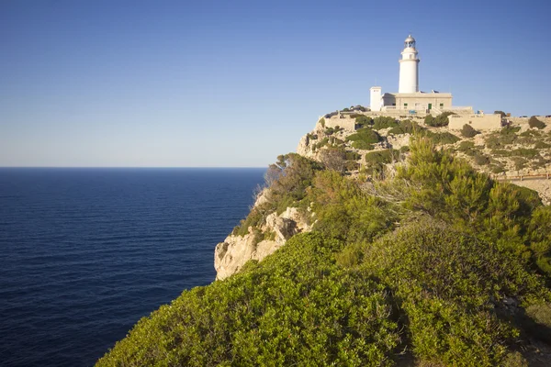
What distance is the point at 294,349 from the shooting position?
6.60m

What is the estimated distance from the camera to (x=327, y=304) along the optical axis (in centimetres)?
764

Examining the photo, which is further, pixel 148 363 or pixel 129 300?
pixel 129 300

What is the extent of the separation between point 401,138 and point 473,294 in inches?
1297

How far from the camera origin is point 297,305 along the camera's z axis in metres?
7.64

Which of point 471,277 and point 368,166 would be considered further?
point 368,166

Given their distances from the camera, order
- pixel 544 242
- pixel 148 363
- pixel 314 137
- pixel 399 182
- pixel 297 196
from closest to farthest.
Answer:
pixel 148 363
pixel 544 242
pixel 399 182
pixel 297 196
pixel 314 137

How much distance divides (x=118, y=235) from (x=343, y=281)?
4596 centimetres

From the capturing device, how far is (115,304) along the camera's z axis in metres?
27.8

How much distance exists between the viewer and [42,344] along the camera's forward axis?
72.6 feet

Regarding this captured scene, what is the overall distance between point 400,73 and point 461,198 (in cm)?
4623

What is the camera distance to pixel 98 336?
2336cm

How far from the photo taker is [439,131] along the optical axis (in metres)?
39.9

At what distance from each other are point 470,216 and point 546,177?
1796 cm

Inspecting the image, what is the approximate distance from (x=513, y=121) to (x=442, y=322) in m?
44.2

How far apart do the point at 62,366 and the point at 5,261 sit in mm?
21735

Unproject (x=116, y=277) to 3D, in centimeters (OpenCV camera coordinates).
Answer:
(-1585, 936, 3262)

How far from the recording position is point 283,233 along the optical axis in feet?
70.9

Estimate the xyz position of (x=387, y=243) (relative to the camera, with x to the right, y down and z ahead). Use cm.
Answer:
(381, 204, 1111)

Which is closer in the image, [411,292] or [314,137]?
[411,292]

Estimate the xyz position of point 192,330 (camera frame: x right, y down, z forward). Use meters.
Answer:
(-1.81, 3.20, 7.12)

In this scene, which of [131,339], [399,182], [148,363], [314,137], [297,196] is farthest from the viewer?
[314,137]

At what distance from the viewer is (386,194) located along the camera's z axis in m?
16.5
